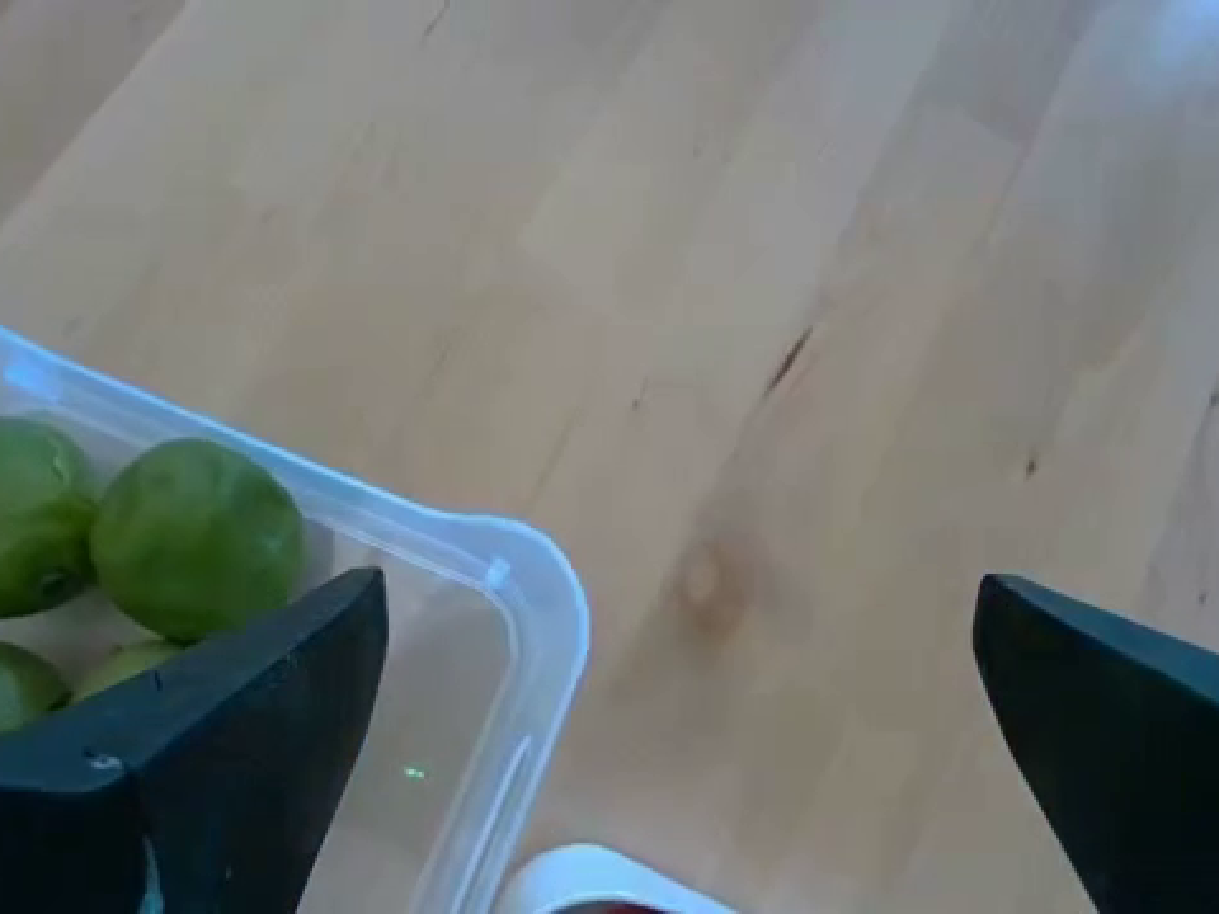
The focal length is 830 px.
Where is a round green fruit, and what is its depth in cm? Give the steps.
Location: (196, 531)
Edges: (153, 630), (241, 456)
Apparent size = √((241 - 153)² + (630 - 456)²) = 195 px
Physical size ≈ 4.7 cm
Depth = focal length × physical size / apparent size = 830 × 4.7 / 195 = 20.0 cm
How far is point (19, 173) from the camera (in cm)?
25.4
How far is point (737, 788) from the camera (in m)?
0.244
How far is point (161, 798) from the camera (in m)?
0.065
